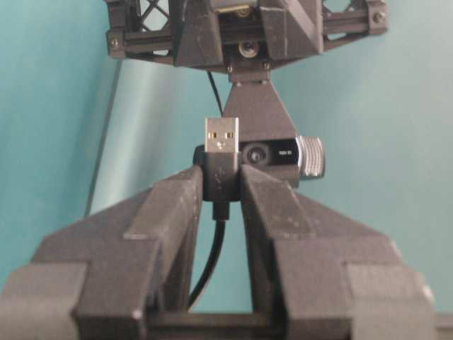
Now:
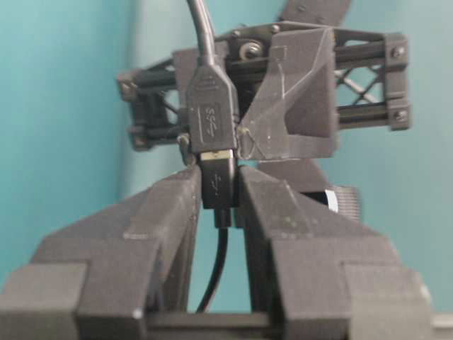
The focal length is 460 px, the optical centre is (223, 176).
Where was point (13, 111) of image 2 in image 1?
[17, 60]
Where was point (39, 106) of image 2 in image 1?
[40, 63]
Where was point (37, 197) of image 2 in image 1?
[23, 155]
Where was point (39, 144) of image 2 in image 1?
[34, 102]
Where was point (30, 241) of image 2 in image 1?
[10, 199]
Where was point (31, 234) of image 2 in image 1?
[12, 191]
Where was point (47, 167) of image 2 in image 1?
[37, 127]
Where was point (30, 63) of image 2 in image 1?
[39, 17]
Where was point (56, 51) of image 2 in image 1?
[63, 12]
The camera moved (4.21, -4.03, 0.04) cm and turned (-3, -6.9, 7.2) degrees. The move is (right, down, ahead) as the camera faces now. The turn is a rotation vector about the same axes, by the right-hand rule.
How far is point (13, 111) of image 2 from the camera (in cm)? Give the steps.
Match in image 1: (17, 60)
Lens distortion: small
Without the rotation = (17, 60) rotated by (3, 6.9, -7.2) degrees = (64, 63)
Parallax in x = 64 − 13 = 51 px
Pixels from centre = 64 − 223 = -159 px
Depth = (focal length × move right − pixels from centre × move ahead) ÷ parallax = (460 × 4.21 − (-159) × 0.04) ÷ 51 = (1936.6 − (-6.36)) ÷ 51 = 1942.96 ÷ 51 = 38.1 cm
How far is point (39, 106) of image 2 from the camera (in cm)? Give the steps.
Match in image 1: (40, 63)
Lens distortion: small
Without the rotation = (40, 63) rotated by (3, 6.9, -7.2) degrees = (86, 62)
Parallax in x = 86 − 39 = 47 px
Pixels from centre = 86 − 223 = -137 px
Depth = (focal length × move right − pixels from centre × move ahead) ÷ parallax = (460 × 4.21 − (-137) × 0.04) ÷ 47 = (1936.6 − (-5.48)) ÷ 47 = 1942.08 ÷ 47 = 41.3 cm
